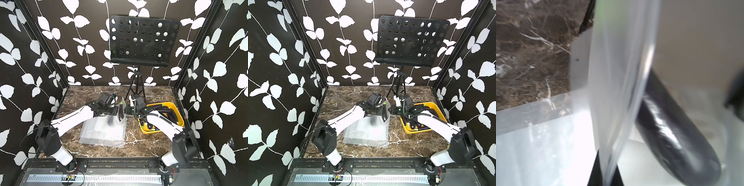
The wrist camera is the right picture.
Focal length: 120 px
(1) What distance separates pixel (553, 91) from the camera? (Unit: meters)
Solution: 0.26 m
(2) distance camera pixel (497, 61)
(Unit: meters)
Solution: 0.23 m
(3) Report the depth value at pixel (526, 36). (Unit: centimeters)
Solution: 26 cm
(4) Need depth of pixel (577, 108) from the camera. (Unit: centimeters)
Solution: 27 cm
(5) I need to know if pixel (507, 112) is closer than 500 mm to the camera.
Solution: Yes
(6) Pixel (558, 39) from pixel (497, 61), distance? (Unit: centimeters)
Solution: 14 cm
